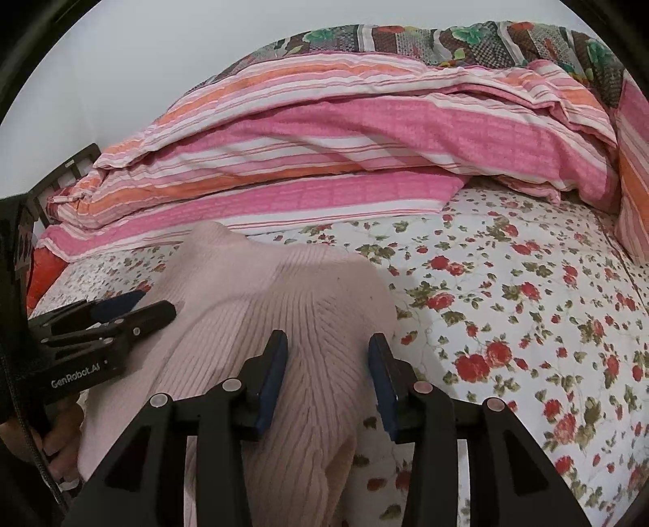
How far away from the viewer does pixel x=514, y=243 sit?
About 19.8 cm
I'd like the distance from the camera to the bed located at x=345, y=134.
About 26.5 cm
